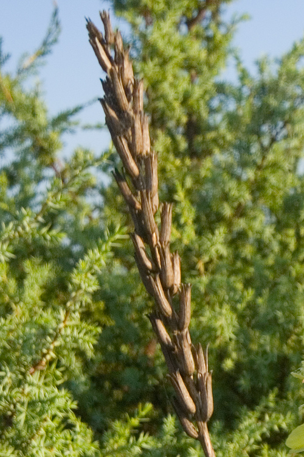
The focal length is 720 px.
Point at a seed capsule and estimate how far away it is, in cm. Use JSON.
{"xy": [185, 306], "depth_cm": 40.4}
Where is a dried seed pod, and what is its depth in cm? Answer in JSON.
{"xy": [203, 397], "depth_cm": 40.3}
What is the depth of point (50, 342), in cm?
51.3
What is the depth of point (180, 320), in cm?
40.4
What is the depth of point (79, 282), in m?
0.501
